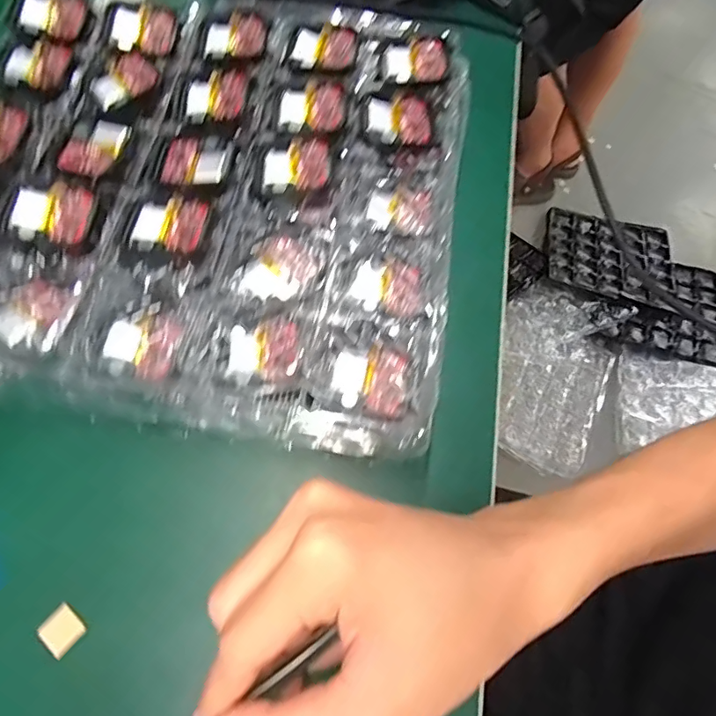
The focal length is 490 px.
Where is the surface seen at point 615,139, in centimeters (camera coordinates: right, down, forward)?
(67.9, -57.7, 130.2)

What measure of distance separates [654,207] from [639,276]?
373mm

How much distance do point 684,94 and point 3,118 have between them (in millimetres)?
1533

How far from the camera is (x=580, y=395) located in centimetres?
100.1

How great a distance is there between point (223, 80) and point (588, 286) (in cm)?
99.2

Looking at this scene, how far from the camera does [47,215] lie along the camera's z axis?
24.6 centimetres

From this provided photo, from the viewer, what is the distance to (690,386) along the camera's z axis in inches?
38.94

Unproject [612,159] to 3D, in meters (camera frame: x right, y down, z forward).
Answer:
(0.682, -0.531, 1.320)

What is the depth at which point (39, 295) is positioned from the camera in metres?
0.235

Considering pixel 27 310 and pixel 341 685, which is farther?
pixel 27 310

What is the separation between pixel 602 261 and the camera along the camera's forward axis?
1.130m

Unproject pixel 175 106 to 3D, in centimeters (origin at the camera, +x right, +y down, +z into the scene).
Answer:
(-10.5, -14.5, 28.5)

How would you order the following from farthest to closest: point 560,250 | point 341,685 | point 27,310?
point 560,250
point 27,310
point 341,685

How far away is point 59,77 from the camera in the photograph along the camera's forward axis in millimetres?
284

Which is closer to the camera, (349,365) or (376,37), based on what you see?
(349,365)

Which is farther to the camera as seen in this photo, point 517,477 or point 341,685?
point 517,477

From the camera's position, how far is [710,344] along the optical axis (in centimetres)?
99.9

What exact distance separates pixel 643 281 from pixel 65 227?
3.817ft

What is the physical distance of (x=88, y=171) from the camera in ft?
0.855

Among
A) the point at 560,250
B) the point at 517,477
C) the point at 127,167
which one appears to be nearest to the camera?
the point at 127,167

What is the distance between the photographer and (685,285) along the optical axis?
110.7 centimetres

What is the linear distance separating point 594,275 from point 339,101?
3.229 ft

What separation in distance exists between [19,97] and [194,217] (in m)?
0.136
